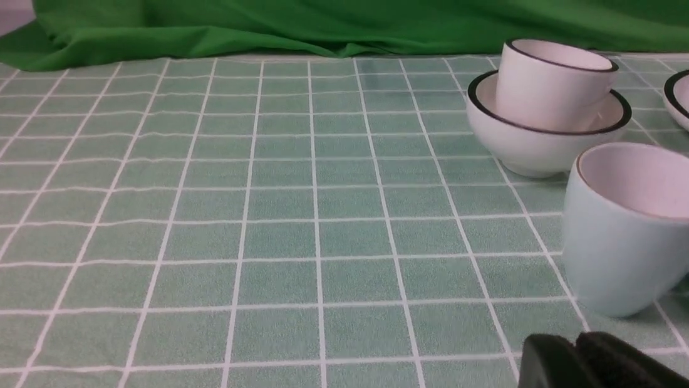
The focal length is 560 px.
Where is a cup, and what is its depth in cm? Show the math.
Pixel: (648, 199)
Edge pixels: (585, 305), (671, 151)
Size in the image = √((671 − 585)² + (305 − 151)²) = 176 px
Real size ≈ 9.4 cm
Distance = focal length × real size ÷ size in the image = 560 × 9.4 ÷ 176 = 29.9 cm
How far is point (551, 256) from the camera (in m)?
0.350
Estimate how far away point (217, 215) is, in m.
0.375
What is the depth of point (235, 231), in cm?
36.1
